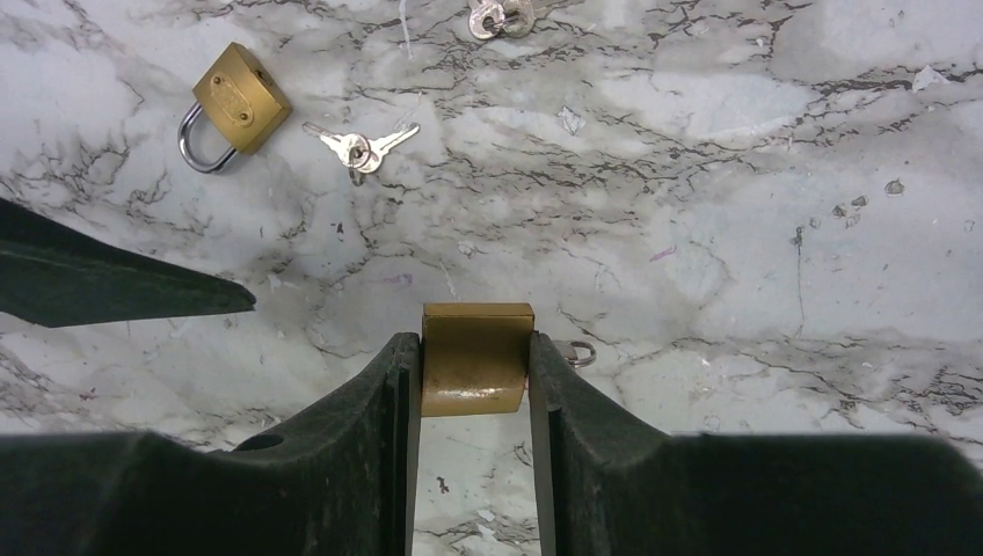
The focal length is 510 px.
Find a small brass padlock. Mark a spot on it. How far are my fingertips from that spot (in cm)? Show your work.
Where the fingertips would meet: pixel (476, 345), depth ≈ 14.9 cm
Small brass padlock: pixel (244, 103), depth ≈ 21.7 cm
Ahead = object depth − fingertip depth = 21.7 − 14.9 = 6.8 cm
Right of the fingertips ≈ -10.4 cm
Down from the fingertips ≈ -9.6 cm
Distance = √(ahead² + right² + down²) = √(6.8² + (-10.4)² + (-9.6)²) = 15.7 cm
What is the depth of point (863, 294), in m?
0.192
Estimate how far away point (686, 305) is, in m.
0.208
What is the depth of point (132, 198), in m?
0.256
